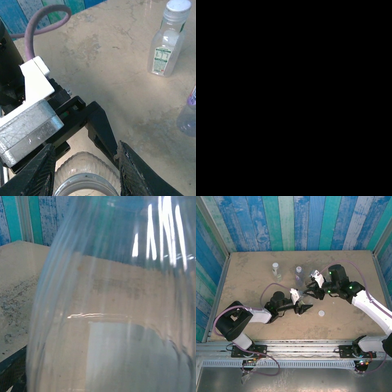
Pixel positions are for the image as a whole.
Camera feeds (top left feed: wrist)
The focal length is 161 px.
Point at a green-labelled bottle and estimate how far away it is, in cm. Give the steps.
Location: (166, 45)
Opposite edges: (157, 32), (183, 41)
Apparent size = sqrt((183 - 157)^2 + (41 - 32)^2) = 28 px
Physical size ≈ 5.3 cm
Depth = focal length * physical size / apparent size = 161 * 5.3 / 28 = 30.5 cm
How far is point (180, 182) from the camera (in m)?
0.271
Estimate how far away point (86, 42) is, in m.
0.511
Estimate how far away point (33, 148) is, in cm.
10.1
